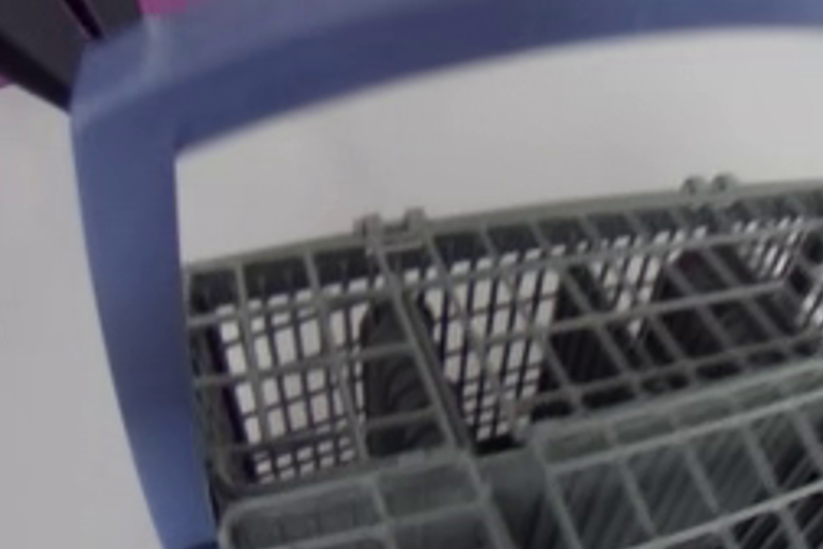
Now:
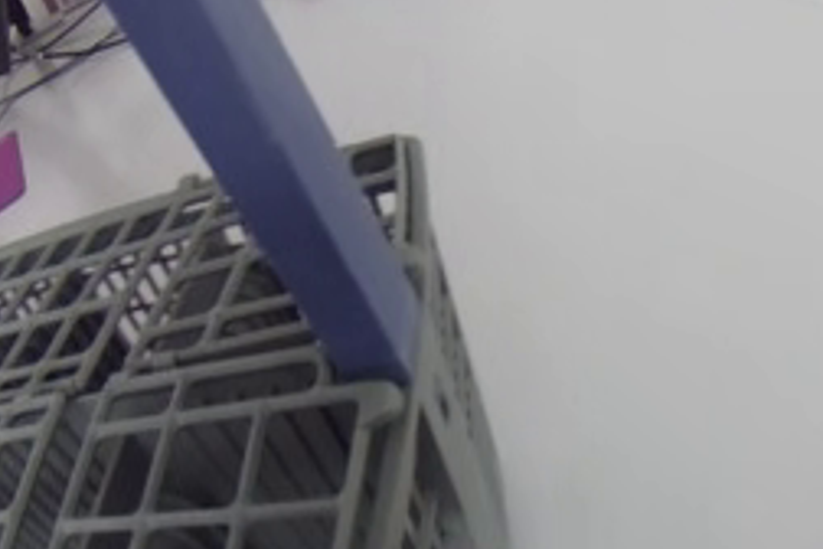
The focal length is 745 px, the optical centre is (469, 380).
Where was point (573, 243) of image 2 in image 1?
out of view
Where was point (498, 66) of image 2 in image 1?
[822, 139]
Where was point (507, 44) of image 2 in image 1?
out of view
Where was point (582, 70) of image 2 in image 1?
out of view
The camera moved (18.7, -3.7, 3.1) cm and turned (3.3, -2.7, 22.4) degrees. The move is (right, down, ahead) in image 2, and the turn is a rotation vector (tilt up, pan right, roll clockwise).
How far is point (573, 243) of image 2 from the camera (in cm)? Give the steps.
In image 1: out of view, so can't triangulate
Estimated depth ≈ 32.2 cm
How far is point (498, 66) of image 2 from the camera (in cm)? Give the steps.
In image 1: (822, 139)
Lens distortion: too large to triangulate
Estimated depth ≈ 46.9 cm
